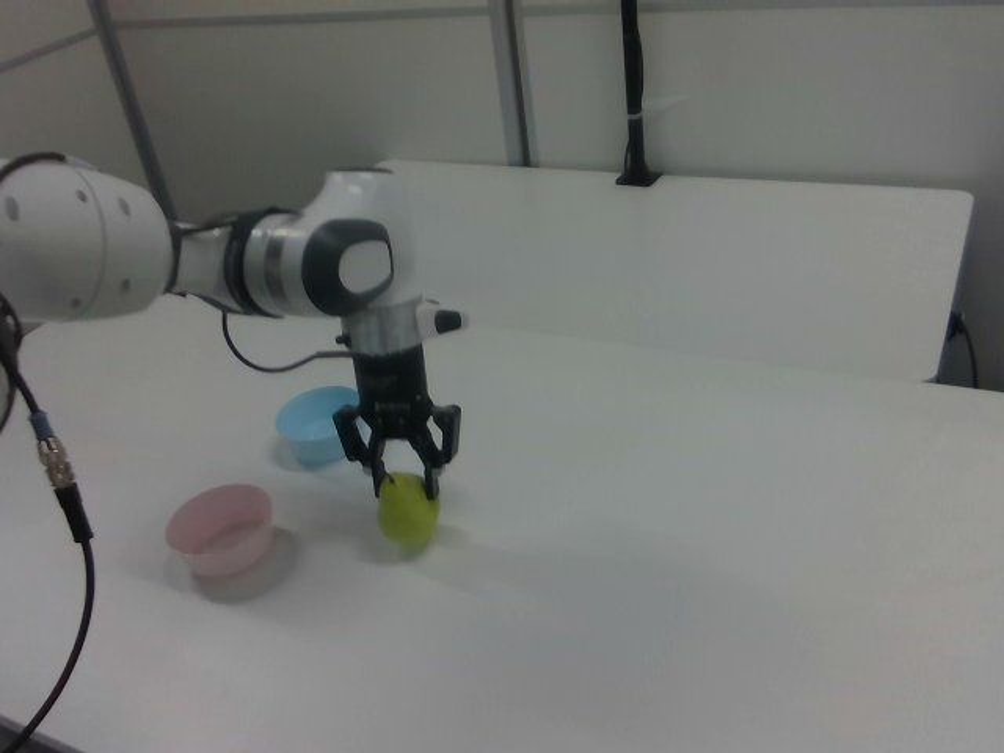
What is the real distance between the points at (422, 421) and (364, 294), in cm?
17.6
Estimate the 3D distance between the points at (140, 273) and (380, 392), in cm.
34.1
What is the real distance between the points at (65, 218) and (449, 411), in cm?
46.2
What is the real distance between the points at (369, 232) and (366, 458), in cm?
27.2
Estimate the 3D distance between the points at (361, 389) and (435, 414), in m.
0.08
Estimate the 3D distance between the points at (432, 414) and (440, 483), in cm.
8.2
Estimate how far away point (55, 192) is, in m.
0.62
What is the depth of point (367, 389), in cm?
98.0
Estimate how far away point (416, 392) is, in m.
0.99
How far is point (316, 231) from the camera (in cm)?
84.9
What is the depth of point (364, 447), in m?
1.05
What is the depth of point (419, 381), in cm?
99.0
